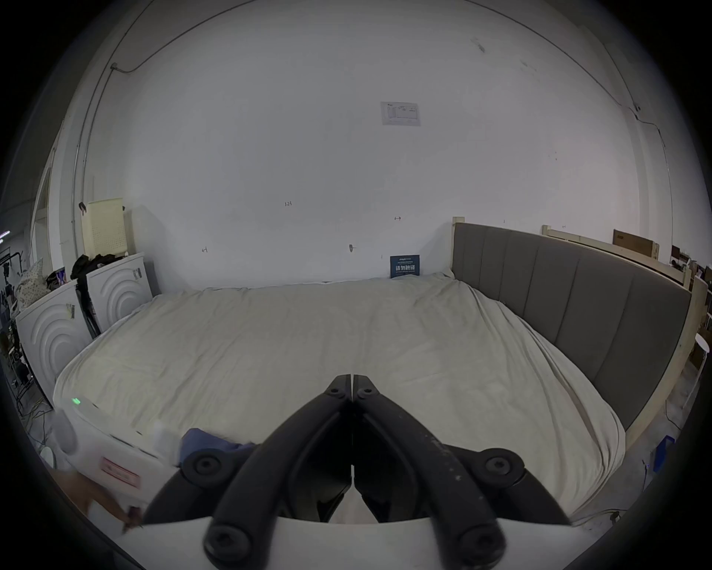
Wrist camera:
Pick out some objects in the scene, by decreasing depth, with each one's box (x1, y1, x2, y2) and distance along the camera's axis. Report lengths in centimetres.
blue box: [390, 255, 420, 278]; 122.9 cm
beige bed sheet: [55, 274, 625, 514]; 49.8 cm

